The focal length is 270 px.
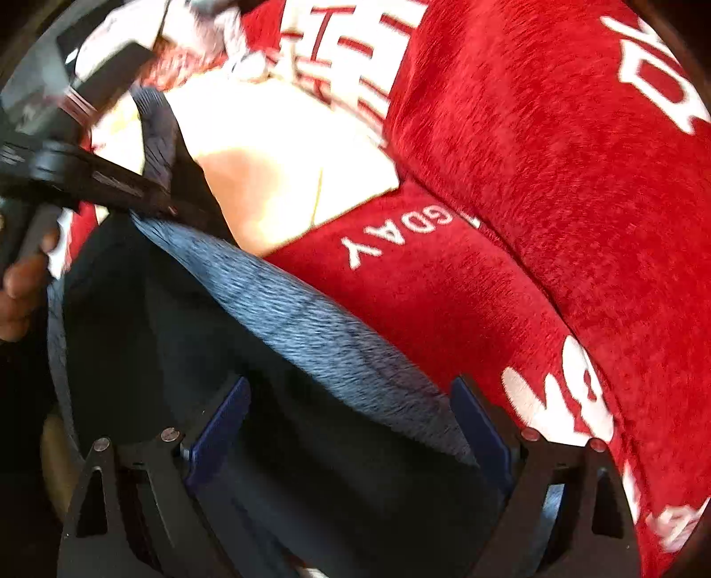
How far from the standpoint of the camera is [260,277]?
5.44 inches

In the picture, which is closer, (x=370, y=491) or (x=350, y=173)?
(x=370, y=491)

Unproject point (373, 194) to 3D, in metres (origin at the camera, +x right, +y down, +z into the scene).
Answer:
(0.022, -0.100, 0.239)

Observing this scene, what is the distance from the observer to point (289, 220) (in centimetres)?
22.1

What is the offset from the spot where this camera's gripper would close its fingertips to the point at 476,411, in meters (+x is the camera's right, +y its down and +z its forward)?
(0.045, 0.003, -0.043)

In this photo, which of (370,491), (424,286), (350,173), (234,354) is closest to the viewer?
(370,491)

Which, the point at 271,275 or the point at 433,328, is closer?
the point at 271,275

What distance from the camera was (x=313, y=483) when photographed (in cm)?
12.2

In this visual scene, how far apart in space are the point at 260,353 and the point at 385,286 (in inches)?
3.86

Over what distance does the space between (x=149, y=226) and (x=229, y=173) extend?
5.34 inches

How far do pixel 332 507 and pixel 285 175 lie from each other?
0.27 meters

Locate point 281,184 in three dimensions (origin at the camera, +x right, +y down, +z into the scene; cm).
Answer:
(-6.6, -11.4, 24.0)

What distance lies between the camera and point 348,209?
0.765 feet

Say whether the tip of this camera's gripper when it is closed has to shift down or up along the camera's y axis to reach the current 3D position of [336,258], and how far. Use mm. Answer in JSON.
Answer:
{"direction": "up", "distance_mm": 70}

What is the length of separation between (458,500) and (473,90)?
0.29 m

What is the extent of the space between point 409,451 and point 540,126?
0.22 m

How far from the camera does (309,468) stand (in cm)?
12.6

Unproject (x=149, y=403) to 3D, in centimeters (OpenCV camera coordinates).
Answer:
(-12.4, 6.3, 12.9)

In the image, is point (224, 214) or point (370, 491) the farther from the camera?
point (224, 214)

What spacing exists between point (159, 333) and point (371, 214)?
7.80 inches

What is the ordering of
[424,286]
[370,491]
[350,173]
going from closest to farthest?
[370,491] < [424,286] < [350,173]

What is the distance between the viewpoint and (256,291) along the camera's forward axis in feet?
0.46

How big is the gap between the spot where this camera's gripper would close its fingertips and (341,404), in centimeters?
2.8

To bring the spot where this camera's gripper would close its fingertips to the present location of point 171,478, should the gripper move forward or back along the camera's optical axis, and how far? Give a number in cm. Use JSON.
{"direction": "back", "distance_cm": 8.1}

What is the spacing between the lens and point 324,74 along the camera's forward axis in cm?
28.1

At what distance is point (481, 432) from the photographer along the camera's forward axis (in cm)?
8.0

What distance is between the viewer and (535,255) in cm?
16.9
